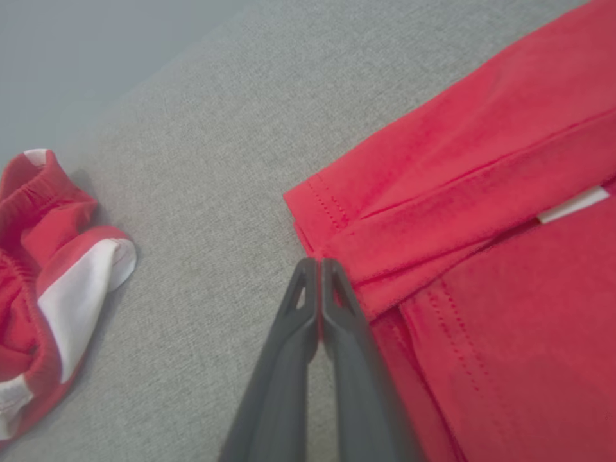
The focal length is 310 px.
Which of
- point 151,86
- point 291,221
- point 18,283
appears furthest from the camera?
point 151,86

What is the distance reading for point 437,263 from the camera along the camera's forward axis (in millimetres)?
104

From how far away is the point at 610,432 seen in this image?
7.6cm

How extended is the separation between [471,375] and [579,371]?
0.100ft

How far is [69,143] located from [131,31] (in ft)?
1.052

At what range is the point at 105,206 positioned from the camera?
0.201 metres

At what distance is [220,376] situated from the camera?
4.72 inches

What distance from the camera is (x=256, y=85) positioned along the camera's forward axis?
195 millimetres

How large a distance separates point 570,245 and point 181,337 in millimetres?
149

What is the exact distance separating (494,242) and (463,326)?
3.1 centimetres

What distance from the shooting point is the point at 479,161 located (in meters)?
0.110

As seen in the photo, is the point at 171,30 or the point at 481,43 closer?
the point at 481,43

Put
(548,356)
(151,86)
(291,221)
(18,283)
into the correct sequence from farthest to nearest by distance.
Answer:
(151,86), (18,283), (291,221), (548,356)

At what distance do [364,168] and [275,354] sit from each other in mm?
85

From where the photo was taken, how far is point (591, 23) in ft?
0.387

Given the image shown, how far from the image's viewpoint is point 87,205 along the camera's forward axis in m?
0.183

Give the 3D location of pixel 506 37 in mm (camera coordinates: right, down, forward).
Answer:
(91, -89, 139)

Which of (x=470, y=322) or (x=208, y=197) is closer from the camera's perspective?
(x=470, y=322)

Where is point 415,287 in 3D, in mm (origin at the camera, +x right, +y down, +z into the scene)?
(36, 19, 104)

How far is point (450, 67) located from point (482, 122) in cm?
4.4

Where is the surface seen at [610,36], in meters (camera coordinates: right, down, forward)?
(0.117, -0.076, 0.112)

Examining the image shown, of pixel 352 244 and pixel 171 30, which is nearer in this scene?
pixel 352 244

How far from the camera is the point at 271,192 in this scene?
0.491ft
